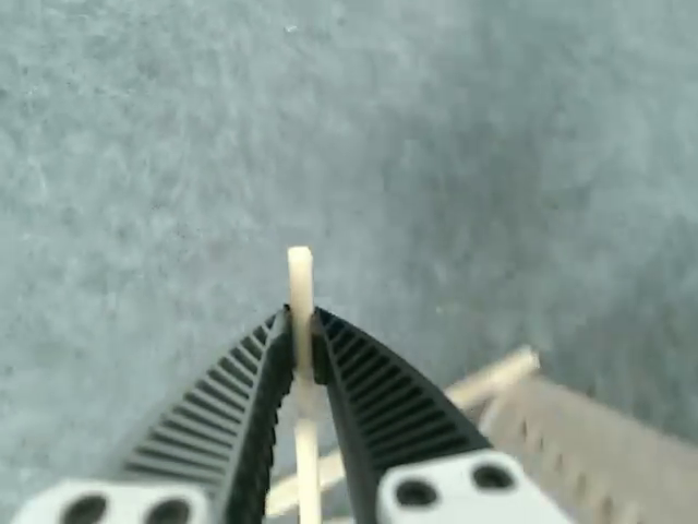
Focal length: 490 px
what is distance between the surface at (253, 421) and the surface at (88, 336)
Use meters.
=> ~0.189 meters
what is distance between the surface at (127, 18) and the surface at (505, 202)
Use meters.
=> ~0.214 meters
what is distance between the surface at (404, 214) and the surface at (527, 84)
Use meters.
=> ~0.098 meters
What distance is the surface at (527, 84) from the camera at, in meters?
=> ~0.268 meters
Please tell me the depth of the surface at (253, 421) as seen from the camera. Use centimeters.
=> ~9.2 centimeters
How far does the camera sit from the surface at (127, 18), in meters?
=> ~0.240 meters
